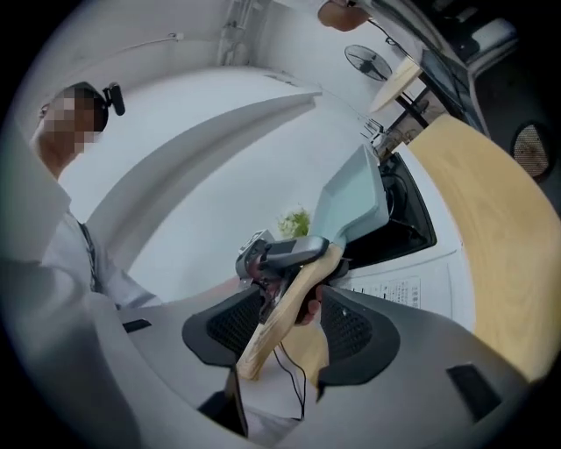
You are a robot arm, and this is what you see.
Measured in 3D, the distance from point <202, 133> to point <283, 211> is 54.4 cm.
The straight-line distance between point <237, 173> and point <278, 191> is 21.5 cm.
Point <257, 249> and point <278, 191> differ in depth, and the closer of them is point <257, 249>.
